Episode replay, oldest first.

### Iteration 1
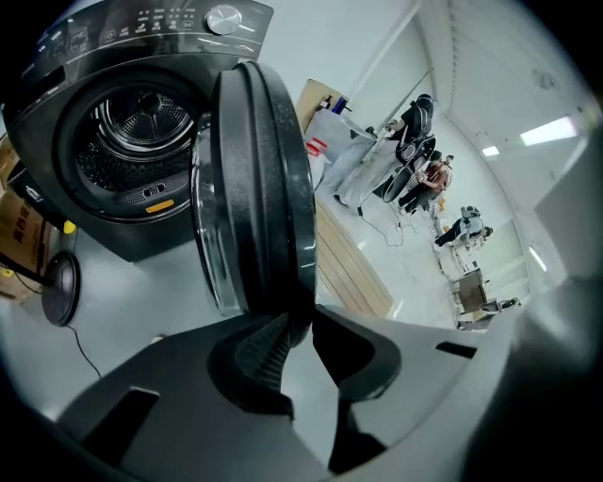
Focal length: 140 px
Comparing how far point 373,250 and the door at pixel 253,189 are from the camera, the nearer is the door at pixel 253,189.
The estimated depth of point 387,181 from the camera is one thousand four hundred twenty-five millimetres.
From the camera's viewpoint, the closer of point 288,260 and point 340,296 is point 288,260.

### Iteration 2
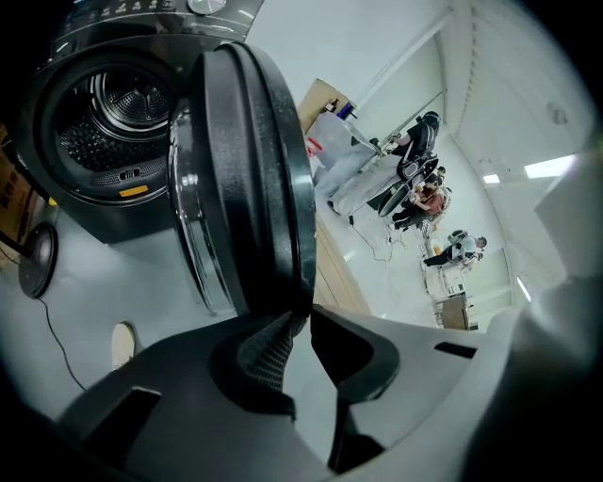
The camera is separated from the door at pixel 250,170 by seventy-four millimetres.
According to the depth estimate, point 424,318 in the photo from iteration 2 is two thousand fifteen millimetres from the camera.
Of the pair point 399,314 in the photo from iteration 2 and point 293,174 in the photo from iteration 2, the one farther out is point 399,314 in the photo from iteration 2.
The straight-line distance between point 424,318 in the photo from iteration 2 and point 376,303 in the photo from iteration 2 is one thousand seven hundred eighty-two millimetres.
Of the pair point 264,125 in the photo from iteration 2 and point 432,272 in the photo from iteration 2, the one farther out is point 432,272 in the photo from iteration 2.
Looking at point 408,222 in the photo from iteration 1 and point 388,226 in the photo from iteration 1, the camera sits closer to point 388,226 in the photo from iteration 1.
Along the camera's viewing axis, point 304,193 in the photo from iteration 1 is eighty-one millimetres out.
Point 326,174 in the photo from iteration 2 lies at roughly one thousand two hundred thirty-two millimetres from the camera.
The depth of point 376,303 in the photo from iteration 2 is one thousand four hundred fifty-three millimetres.
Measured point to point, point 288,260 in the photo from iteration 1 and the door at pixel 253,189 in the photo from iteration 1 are forty-eight millimetres apart.
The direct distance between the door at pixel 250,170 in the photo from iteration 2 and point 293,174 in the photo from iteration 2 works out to twenty-five millimetres.
